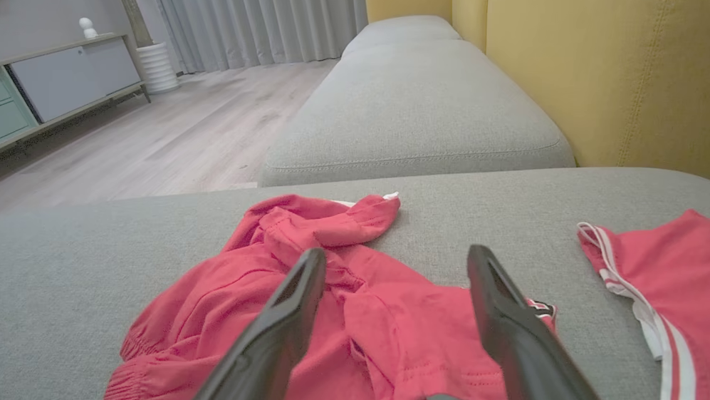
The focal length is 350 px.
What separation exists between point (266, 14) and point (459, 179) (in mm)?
3636

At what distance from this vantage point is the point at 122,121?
2.527 m

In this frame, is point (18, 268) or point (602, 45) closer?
point (18, 268)

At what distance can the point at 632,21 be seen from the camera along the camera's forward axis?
442 mm

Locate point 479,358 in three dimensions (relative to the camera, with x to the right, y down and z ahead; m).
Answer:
(0.062, 0.079, 0.164)

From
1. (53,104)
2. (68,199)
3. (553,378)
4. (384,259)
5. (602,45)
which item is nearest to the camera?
(553,378)

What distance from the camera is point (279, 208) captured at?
0.298 meters

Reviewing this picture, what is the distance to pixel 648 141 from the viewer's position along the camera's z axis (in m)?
0.468

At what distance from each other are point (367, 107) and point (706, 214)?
0.561m

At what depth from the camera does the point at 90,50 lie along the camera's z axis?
2400 mm

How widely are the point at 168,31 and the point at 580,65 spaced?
13.150ft

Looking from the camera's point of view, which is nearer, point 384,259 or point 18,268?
point 384,259

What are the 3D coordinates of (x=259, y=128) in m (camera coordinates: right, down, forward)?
(-0.499, -0.373, 1.951)

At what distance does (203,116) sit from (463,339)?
2429 millimetres

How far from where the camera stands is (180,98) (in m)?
2.898

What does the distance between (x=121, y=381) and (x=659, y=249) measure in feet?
1.101

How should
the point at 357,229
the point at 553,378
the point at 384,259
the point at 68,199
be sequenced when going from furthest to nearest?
the point at 68,199, the point at 357,229, the point at 384,259, the point at 553,378

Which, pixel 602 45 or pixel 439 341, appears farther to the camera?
pixel 602 45

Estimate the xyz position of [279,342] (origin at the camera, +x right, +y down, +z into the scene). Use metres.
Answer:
(-0.016, 0.031, 0.076)

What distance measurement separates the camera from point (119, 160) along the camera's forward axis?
6.025 ft

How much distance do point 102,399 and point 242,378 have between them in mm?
223

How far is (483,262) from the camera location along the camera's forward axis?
0.307 ft

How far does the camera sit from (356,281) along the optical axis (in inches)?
8.80
